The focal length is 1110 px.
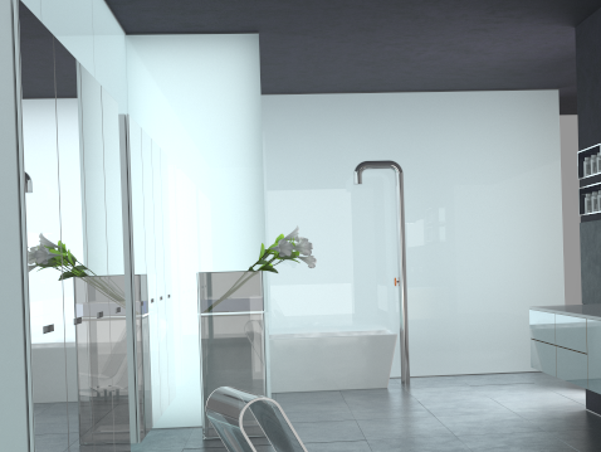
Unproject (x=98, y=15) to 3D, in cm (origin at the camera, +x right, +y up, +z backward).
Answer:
(-161, 168, -921)

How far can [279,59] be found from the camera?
12.4 m

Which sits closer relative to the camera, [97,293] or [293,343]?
[97,293]

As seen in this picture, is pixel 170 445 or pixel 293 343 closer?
pixel 170 445

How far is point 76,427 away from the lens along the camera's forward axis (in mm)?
5192

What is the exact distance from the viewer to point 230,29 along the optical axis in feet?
35.4

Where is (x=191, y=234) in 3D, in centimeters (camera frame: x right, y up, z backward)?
(-104, -9, -1082)

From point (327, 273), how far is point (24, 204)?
411 inches

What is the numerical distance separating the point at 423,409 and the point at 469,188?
429 centimetres

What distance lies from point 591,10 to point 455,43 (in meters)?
1.77

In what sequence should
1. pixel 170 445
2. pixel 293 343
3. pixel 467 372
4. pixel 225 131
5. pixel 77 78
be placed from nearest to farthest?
pixel 77 78
pixel 170 445
pixel 225 131
pixel 293 343
pixel 467 372

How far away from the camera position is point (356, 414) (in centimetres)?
1118

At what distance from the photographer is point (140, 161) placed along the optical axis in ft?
26.9

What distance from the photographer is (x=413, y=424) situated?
10.3 meters

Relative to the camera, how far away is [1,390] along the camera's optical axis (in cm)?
432

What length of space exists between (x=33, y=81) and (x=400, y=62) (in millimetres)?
8483

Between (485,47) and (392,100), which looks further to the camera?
(392,100)

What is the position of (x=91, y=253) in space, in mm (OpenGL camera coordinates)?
(-1073, -146, -5834)

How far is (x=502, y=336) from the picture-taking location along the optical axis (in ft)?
48.2

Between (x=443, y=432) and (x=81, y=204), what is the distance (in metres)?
5.16

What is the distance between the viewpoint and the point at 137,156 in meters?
8.05

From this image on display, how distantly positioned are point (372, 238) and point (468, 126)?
1.96m

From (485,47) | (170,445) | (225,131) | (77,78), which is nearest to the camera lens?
(77,78)
